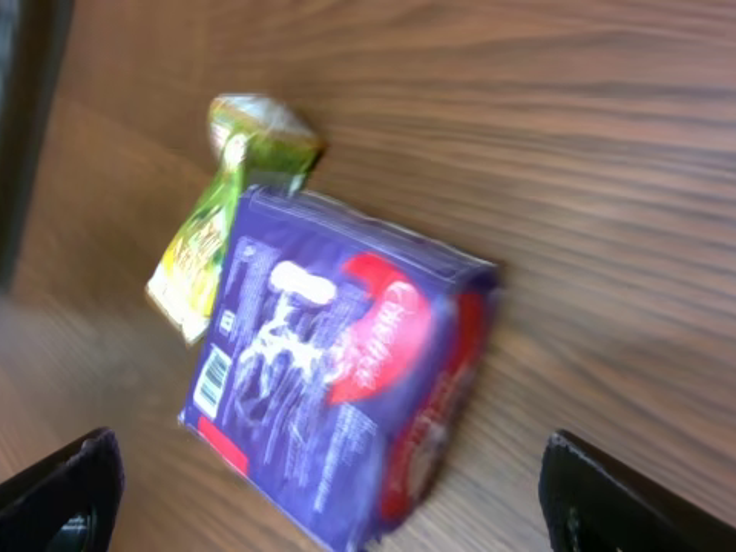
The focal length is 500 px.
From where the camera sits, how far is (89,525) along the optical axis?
0.263 feet

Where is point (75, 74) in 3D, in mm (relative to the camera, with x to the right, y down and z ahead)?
(-252, -174, 407)

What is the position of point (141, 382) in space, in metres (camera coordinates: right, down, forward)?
(-0.167, 0.079, 0.355)

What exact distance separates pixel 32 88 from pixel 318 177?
1.064 feet

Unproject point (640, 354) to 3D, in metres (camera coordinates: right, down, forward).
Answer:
(0.101, 0.029, 0.193)

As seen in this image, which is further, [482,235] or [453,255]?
[482,235]

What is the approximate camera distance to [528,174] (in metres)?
0.214

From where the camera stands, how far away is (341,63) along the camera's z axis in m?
0.263

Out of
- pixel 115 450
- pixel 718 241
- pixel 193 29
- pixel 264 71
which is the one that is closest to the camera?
pixel 115 450

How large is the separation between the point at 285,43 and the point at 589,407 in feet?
0.797

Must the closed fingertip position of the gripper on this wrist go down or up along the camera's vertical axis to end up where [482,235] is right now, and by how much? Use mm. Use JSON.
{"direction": "up", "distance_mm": 52}

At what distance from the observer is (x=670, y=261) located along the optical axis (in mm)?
188

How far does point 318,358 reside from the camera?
0.193 metres

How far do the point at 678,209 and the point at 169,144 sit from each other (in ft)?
0.987

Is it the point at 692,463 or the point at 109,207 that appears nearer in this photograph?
the point at 692,463

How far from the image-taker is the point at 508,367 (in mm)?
217

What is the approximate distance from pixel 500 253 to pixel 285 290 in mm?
93

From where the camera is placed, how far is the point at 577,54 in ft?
0.668

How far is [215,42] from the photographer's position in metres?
0.314

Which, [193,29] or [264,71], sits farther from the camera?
[193,29]

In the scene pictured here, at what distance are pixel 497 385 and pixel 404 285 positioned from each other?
0.241ft

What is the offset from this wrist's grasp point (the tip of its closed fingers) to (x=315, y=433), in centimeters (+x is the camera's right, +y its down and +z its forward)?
(-1.3, 2.7, 10.0)

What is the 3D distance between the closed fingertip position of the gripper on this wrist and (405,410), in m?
0.090

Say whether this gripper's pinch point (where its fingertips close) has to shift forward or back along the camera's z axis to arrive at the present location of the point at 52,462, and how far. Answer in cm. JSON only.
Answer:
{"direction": "back", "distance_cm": 2.1}

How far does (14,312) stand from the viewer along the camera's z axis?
46.6 centimetres

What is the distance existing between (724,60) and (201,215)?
241 mm

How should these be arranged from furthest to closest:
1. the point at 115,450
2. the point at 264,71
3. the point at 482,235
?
the point at 264,71 → the point at 482,235 → the point at 115,450
